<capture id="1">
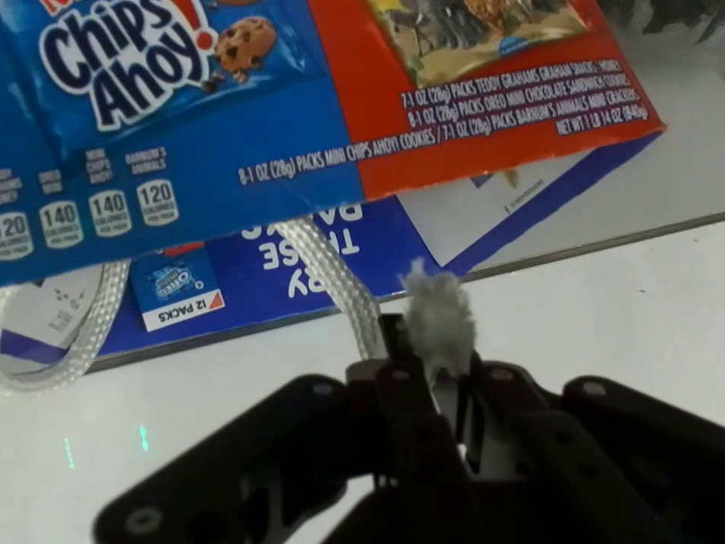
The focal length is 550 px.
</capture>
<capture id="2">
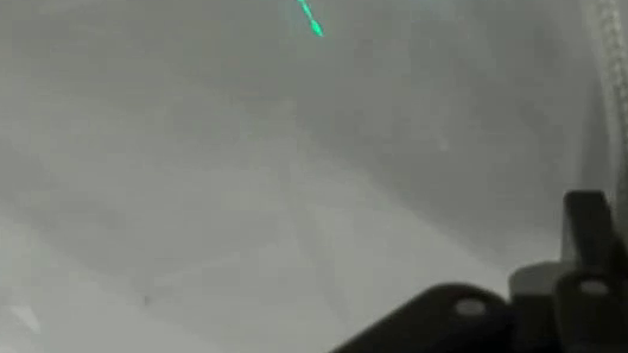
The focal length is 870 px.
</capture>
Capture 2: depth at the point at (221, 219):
206 mm.
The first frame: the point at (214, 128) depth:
171 mm.
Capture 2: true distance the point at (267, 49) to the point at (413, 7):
34 mm.
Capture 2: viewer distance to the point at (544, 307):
128 mm.
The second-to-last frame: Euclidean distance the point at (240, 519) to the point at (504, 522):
41 mm.
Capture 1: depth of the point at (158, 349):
320 mm.
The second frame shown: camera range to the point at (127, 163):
208 mm.
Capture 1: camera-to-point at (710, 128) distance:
446 mm.
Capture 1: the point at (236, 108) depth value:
174 mm.
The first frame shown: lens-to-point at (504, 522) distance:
87 mm.
